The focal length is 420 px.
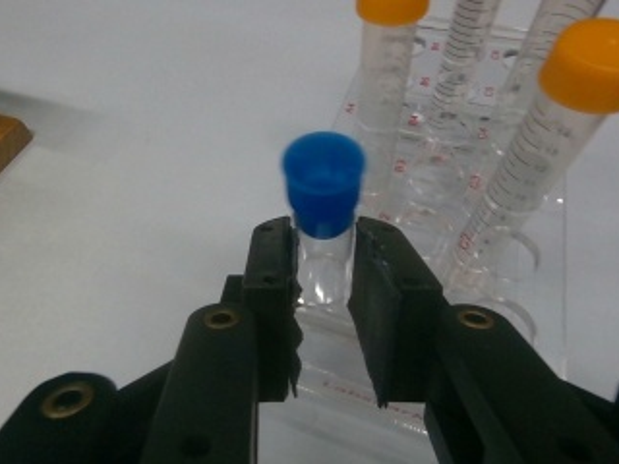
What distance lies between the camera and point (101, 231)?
0.21 metres

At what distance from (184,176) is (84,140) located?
0.08 meters

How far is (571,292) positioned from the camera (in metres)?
0.19

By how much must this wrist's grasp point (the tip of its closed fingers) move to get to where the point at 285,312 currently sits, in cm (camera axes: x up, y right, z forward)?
(-0.8, -0.6, -3.7)

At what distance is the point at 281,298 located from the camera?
75mm

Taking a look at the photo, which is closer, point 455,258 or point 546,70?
point 546,70

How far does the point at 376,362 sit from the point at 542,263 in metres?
0.15

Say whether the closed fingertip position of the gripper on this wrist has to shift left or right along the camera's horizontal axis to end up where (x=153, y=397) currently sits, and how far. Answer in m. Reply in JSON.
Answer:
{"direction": "left", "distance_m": 0.026}

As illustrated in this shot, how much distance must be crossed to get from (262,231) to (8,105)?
280 millimetres

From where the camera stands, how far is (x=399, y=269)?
0.268 feet

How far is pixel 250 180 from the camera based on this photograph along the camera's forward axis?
0.23 meters

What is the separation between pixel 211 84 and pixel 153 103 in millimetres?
41

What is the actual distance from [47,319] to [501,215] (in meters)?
0.20

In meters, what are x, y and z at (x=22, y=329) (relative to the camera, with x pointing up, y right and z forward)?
(-0.045, -0.132, 0.184)

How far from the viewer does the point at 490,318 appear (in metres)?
0.07

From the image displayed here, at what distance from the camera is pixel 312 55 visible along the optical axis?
301 millimetres

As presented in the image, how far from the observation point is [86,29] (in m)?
0.33

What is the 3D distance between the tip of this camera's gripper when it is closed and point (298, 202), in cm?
3.5

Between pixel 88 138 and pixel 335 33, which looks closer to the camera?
pixel 88 138

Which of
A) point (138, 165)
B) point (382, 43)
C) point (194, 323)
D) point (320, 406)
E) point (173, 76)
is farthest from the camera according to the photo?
point (173, 76)

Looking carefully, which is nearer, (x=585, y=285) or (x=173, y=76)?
(x=585, y=285)

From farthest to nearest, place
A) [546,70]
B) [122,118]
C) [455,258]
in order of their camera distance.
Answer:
[122,118] > [455,258] > [546,70]

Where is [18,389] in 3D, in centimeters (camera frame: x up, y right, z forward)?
(-6.7, -12.3, 16.9)

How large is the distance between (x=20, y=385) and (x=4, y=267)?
66 millimetres

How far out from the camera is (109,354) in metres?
0.18

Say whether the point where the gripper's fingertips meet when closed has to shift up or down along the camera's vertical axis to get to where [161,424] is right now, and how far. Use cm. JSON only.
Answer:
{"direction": "down", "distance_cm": 1.7}

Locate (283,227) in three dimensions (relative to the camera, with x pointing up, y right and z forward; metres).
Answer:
(0.001, -0.006, 0.097)
